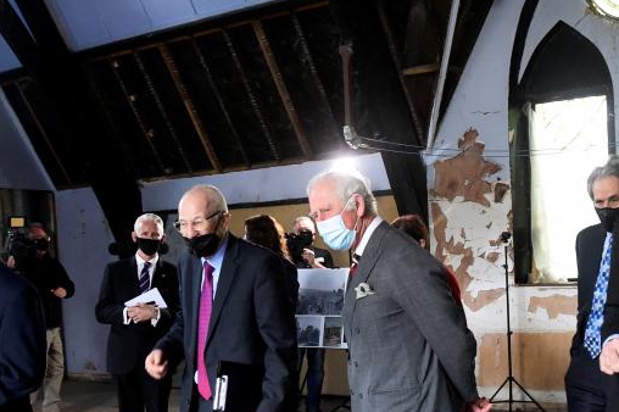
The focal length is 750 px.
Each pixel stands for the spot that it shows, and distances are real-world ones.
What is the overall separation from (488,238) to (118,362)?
11.5ft

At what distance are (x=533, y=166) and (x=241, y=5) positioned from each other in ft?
10.5

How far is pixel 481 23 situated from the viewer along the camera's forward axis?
692 cm

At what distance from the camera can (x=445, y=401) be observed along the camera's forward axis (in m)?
2.46

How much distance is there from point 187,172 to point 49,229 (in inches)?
92.1

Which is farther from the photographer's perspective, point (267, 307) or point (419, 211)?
point (419, 211)

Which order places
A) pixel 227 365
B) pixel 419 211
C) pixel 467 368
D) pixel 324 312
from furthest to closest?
pixel 419 211 → pixel 324 312 → pixel 227 365 → pixel 467 368

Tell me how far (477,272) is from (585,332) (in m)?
3.73

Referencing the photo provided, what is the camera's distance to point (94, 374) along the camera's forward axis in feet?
33.6

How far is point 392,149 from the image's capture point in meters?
6.97

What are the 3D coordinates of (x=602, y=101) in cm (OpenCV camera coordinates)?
(256, -90, 640)

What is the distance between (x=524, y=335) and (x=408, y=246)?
14.6 feet

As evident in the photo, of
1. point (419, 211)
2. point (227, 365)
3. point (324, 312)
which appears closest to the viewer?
point (227, 365)

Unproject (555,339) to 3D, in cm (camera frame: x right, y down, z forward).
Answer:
(219, 119, 640)

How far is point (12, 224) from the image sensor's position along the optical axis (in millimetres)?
10001

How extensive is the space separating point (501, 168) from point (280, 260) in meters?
4.05

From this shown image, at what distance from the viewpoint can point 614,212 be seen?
3198 mm

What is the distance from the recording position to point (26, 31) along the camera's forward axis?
882 cm

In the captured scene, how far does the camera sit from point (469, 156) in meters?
6.89

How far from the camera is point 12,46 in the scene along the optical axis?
884 centimetres

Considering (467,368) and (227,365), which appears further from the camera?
(227,365)

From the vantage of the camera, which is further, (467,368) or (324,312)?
(324,312)

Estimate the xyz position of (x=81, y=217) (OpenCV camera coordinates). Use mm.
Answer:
(-2915, 196, 10288)
